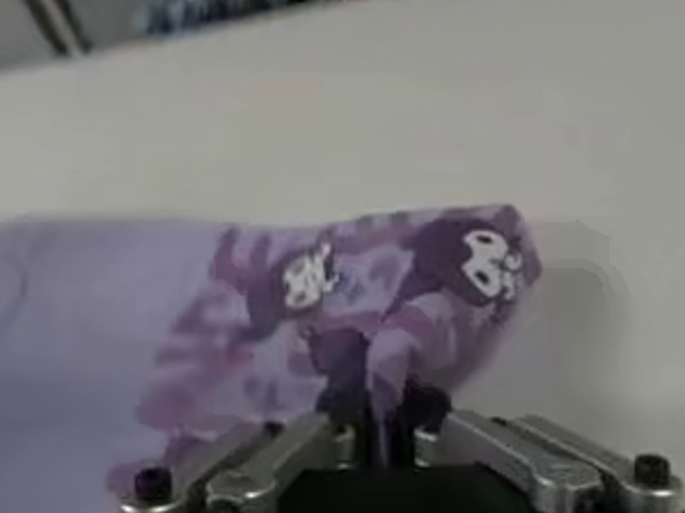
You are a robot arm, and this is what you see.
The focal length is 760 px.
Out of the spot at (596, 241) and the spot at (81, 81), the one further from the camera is the spot at (81, 81).
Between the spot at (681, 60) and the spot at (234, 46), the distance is 32.2cm.
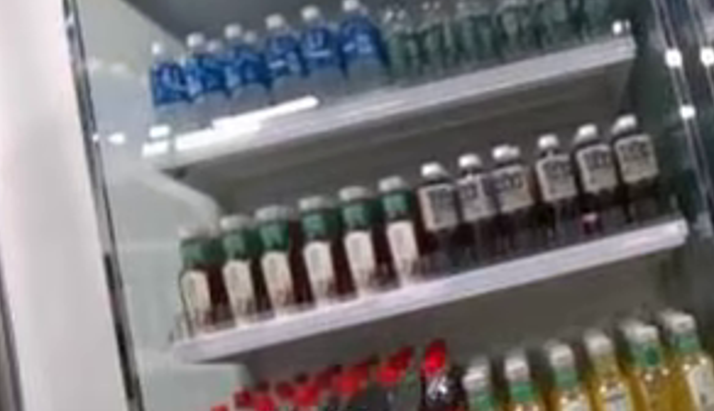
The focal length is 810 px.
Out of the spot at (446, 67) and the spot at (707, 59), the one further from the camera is the spot at (446, 67).
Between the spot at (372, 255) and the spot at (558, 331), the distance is 45.3cm.
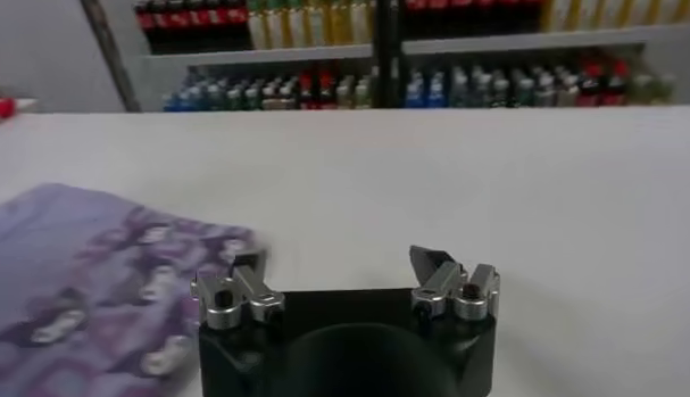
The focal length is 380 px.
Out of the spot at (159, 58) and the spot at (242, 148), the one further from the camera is the spot at (159, 58).
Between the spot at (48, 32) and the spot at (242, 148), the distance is 242.2cm.
